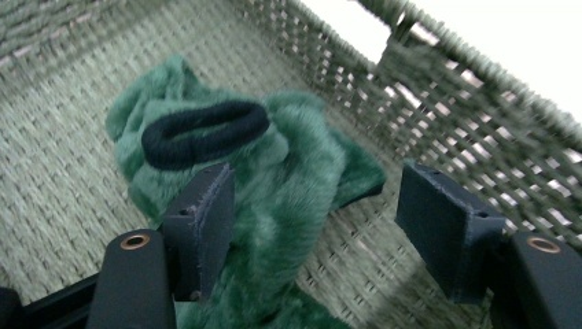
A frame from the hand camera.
In this photo, of the green fuzzy cloth at pixel <288, 185> and the spot at <435, 230>, the one closer to the camera is the spot at <435, 230>.
In this photo, of the spot at <540, 207> and the spot at <76, 239>, the one closer to the camera is the spot at <540, 207>.
Relative to the camera, the spot at <11, 221> sits at a depth of 20.8 centimetres.
Taking depth into account, the green fuzzy cloth at pixel <288, 185> and the spot at <66, 132> are 19.5 centimetres apart.
Measured from the camera, the spot at <66, 132> is 23.1 centimetres away.
Looking through the camera, the spot at <17, 250> is about 20.1 centimetres away.
The camera sees the spot at <302, 32> at a depth of 20.2 centimetres.
